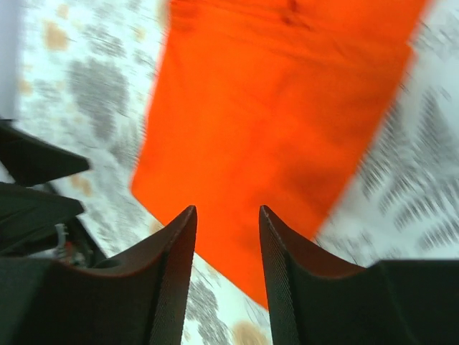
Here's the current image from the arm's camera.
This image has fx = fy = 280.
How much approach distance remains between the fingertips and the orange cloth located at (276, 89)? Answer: 0.091 metres
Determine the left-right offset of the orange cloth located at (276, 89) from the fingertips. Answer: right by 0.034 metres
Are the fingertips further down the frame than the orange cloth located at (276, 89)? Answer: yes
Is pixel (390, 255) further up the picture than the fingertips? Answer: no
